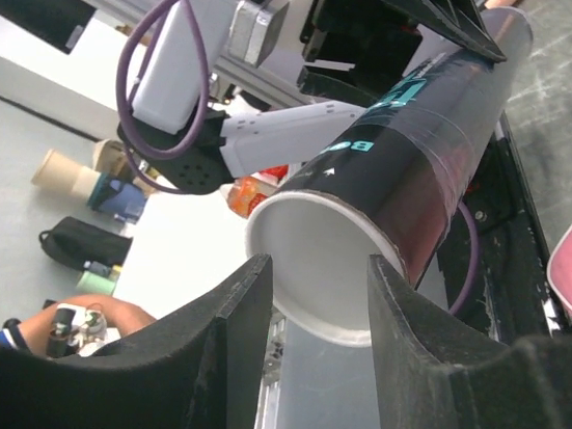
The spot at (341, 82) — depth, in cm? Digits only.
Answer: 34.2
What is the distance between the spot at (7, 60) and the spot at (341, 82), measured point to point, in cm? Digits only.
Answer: 340.4
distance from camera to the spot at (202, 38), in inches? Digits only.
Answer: 16.7
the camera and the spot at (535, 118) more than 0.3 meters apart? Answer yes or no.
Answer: Yes
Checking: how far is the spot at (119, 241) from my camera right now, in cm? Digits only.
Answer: 271.1
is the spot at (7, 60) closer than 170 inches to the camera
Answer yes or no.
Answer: Yes
